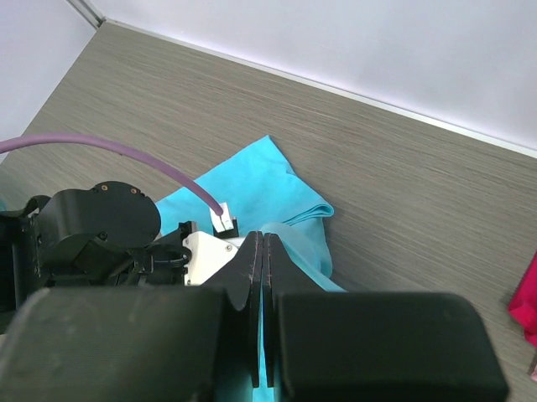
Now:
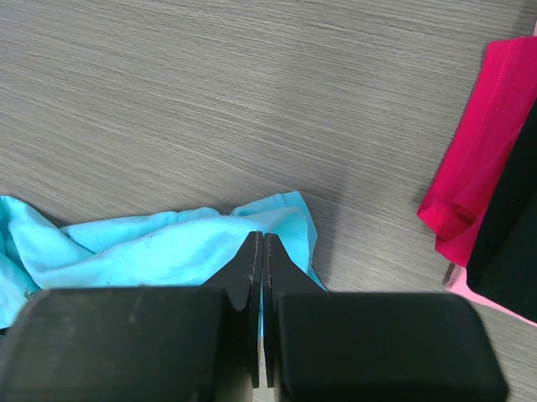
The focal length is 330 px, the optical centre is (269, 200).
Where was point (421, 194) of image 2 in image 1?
[507, 298]
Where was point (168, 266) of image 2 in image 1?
hidden
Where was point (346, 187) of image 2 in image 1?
[447, 282]
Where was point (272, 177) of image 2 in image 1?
[387, 265]
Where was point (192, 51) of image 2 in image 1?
[335, 168]
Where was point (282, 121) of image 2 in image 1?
[399, 226]
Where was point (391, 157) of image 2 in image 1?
[483, 266]
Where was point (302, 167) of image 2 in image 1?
[412, 262]
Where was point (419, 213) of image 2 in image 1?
[509, 311]
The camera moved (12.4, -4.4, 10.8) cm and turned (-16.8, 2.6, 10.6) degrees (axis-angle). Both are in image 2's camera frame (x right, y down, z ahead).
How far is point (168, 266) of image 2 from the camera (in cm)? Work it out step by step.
In image 1: hidden, so can't triangulate
Estimated depth ≈ 31.6 cm
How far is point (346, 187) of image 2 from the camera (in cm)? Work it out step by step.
In image 1: (447, 282)
Lens distortion: small
Without the rotation = (447, 282) rotated by (16.8, -2.6, -10.6) degrees = (428, 152)
Parallax in x = 428 - 346 = 82 px
Pixels from centre = 428 - 269 = 159 px
Depth = (focal length · move right - pixels from centre · move ahead) / parallax = (330 · 12.4 - 159 · 10.8) / 82 = (4092 - 1717.2) / 82 = 2374.8 / 82 = 29.0 cm
